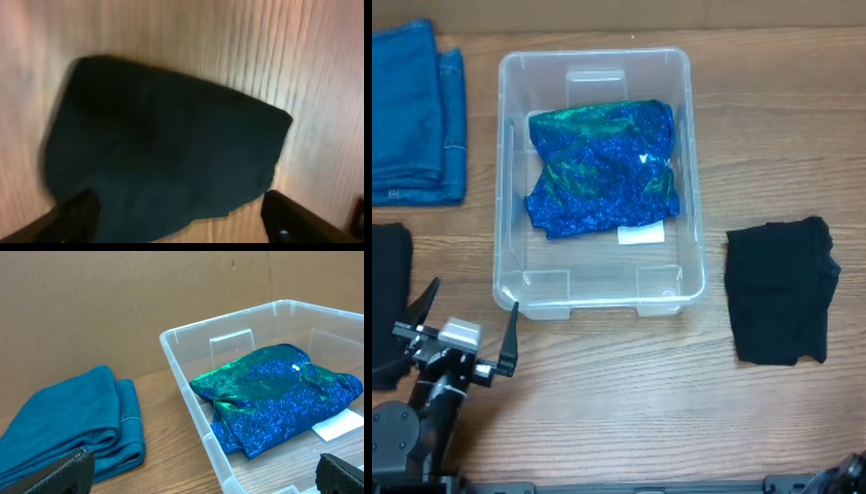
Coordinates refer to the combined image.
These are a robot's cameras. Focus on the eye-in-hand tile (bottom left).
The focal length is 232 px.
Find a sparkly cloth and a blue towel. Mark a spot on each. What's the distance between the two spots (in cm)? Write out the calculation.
Sparkly cloth: pixel (275, 400), depth: about 32.6 cm
Blue towel: pixel (69, 428), depth: about 35.3 cm
Offset across the image: about 31.1 cm
Depth offset = 35.3 - 32.6 = 2.7 cm
Straight-line distance = sqrt(offset across the image^2 + depth offset^2) = sqrt(31.1^2 + 2.7^2) = 31.2 cm
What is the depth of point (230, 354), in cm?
48.6
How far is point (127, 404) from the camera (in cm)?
41.9
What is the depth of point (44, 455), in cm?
31.6
